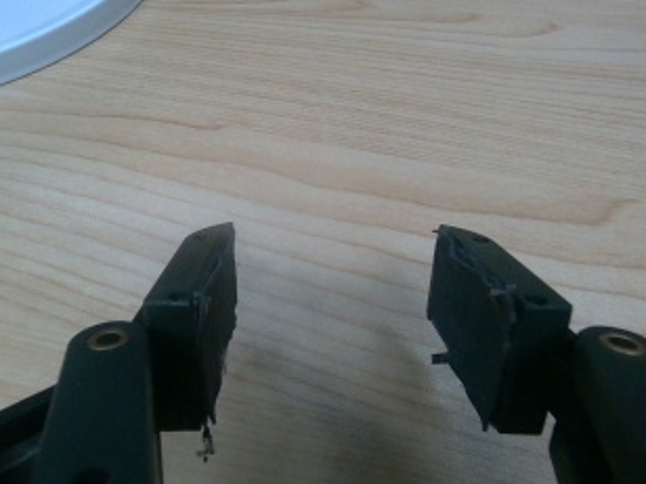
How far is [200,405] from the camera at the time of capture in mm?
73

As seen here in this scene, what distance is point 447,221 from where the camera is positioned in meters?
0.143

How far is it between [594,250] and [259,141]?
0.111 metres

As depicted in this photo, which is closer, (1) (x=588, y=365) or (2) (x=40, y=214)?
(1) (x=588, y=365)

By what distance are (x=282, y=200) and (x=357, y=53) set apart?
0.273ft

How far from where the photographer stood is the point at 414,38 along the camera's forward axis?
0.197 metres

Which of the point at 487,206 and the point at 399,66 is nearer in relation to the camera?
the point at 487,206

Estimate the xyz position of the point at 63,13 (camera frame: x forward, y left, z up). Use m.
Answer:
(0.184, 0.110, 0.097)

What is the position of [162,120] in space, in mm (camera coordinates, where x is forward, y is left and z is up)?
(165, 60, 45)

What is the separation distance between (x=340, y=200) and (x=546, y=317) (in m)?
0.085

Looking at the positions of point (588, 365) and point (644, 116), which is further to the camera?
point (644, 116)

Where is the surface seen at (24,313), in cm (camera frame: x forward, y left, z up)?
(12.0, 8.3, -2.0)

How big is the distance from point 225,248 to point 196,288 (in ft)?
0.058

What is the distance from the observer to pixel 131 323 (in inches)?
2.71

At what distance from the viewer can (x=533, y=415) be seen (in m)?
0.076

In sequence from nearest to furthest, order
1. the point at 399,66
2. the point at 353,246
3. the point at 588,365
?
the point at 588,365 < the point at 353,246 < the point at 399,66

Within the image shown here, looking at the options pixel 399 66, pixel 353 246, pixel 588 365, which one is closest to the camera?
pixel 588 365

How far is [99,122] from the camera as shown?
0.164 m

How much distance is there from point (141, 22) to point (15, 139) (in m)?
0.082

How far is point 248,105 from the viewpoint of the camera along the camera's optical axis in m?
0.170

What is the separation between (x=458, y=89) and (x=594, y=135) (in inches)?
1.96

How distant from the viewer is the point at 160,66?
0.183 metres

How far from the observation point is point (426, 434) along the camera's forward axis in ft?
0.355
